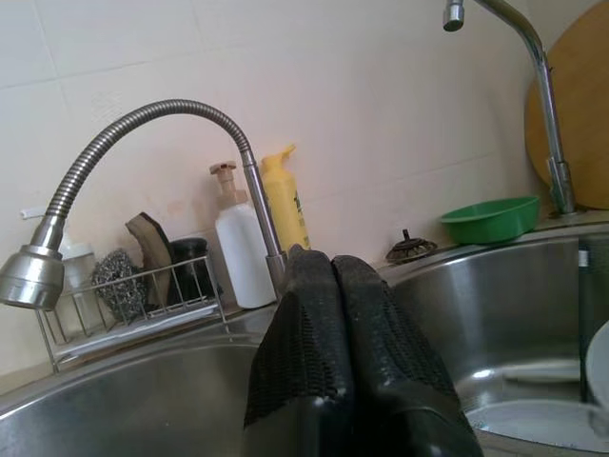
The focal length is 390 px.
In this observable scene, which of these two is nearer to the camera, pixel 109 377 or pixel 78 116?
pixel 109 377

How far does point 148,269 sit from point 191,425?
174mm

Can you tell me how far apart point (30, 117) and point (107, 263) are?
0.21 m

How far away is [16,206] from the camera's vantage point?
0.47m

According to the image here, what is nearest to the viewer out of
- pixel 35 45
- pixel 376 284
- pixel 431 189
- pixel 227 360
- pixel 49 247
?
pixel 376 284

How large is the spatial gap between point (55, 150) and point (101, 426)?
0.33 metres

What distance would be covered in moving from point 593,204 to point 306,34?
0.47 m

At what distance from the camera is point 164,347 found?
43.0 cm

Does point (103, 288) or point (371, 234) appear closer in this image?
point (103, 288)

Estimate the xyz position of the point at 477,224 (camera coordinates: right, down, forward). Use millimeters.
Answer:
(224, -5, 509)

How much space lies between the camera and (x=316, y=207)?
564mm

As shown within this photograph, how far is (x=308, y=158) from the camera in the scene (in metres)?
0.56

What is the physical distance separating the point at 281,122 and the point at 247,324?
283 mm

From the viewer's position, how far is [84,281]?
44.9 cm

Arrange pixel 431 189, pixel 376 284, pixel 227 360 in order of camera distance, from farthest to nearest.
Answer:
1. pixel 431 189
2. pixel 227 360
3. pixel 376 284

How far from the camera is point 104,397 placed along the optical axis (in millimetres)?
395

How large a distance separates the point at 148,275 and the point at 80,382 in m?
0.12

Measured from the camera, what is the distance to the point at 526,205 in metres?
0.51

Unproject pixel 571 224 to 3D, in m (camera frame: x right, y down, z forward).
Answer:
(0.343, -0.005, 0.500)

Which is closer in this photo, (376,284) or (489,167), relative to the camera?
(376,284)

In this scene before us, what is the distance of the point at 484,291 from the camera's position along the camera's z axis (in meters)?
0.49

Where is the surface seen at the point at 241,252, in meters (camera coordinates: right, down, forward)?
(-0.080, 0.030, 0.472)

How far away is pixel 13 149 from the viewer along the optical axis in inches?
18.54
